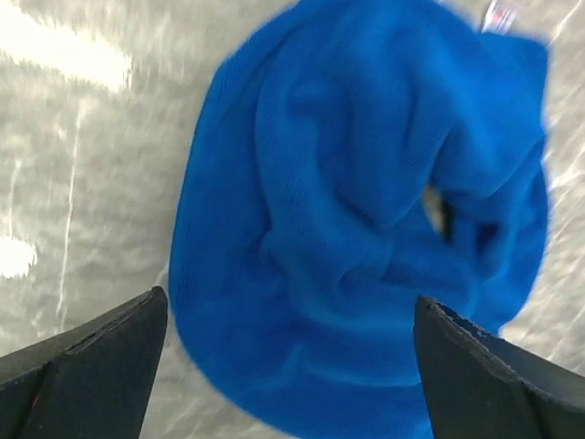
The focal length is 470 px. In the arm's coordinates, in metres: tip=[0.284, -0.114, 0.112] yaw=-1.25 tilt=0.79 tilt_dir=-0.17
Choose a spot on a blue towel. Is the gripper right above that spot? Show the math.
Blue towel: at (365, 97)
Going straight down, the gripper lands at: (216, 247)
Error right in the picture ≈ 0.067 m
Error up in the picture ≈ 0.074 m
Picture right, in the arm's axes = (cos(yaw), sin(yaw)) = (cos(-1.25), sin(-1.25)) = (0.315, -0.949)
Picture up, in the arm's axes = (-sin(yaw), cos(yaw)) = (0.949, 0.315)
Move = error right · picture right + error up · picture up = 0.067 · (0.315, -0.949) + 0.074 · (0.949, 0.315) = (0.091, -0.040) m
New position = tip + move = (0.284, -0.114) + (0.091, -0.040) = (0.375, -0.154) m
Length of the move = √(0.091² + (-0.040)²) = 0.099 m
Lined up (within 0.02 m)? 0.099 ≥ 0.02, so no
